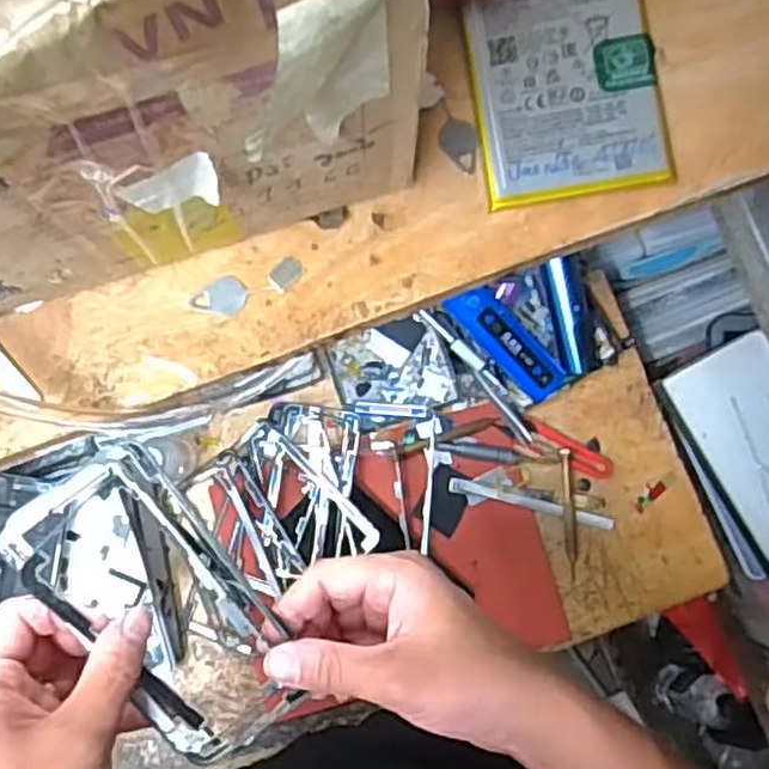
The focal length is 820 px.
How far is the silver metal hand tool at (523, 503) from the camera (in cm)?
68.8
